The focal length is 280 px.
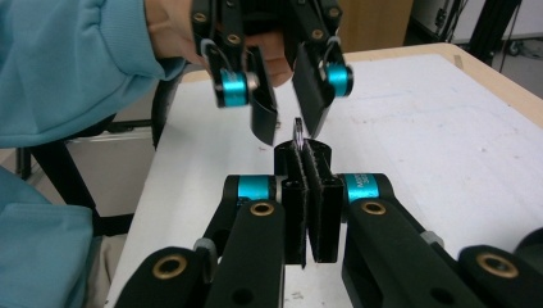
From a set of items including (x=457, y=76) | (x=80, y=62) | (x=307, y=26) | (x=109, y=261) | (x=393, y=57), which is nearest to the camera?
(x=307, y=26)

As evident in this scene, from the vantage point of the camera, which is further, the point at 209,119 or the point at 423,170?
the point at 209,119

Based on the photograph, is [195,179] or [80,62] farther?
[195,179]

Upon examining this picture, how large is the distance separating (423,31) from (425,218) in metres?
2.316

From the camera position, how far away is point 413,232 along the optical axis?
61 millimetres

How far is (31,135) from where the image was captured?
0.290 meters

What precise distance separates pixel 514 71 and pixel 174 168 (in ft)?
7.510

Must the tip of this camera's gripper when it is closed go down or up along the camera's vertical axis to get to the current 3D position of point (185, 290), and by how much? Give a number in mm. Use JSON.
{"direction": "down", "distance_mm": 18}

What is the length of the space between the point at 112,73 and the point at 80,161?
1.471m

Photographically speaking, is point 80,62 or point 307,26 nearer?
point 307,26

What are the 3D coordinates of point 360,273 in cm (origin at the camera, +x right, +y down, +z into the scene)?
(2.3, 3.1, 7.1)

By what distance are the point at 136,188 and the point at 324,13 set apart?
1.301m

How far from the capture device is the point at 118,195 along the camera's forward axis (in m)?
1.235

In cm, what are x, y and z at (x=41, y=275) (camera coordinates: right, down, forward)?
(-23.0, 12.2, 27.6)

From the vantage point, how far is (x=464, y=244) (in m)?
0.248

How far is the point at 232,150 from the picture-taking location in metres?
0.373

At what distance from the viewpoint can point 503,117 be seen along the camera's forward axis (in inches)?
14.90

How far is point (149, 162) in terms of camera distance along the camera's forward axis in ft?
4.550

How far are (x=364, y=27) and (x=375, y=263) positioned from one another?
80.37 inches

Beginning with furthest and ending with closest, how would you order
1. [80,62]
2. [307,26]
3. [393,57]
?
1. [393,57]
2. [80,62]
3. [307,26]

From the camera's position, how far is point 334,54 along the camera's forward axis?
0.143 m

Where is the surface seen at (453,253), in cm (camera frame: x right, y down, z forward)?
(16.1, 8.8, 24.3)

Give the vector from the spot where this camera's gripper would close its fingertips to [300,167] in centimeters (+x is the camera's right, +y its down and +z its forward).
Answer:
(0.1, -0.2, -1.8)

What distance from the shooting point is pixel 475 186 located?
0.967 feet

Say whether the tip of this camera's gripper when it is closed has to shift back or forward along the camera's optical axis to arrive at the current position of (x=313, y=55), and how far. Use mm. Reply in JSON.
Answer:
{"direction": "forward", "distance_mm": 33}

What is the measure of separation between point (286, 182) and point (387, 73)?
0.482m

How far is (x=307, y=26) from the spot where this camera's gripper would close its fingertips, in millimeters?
88
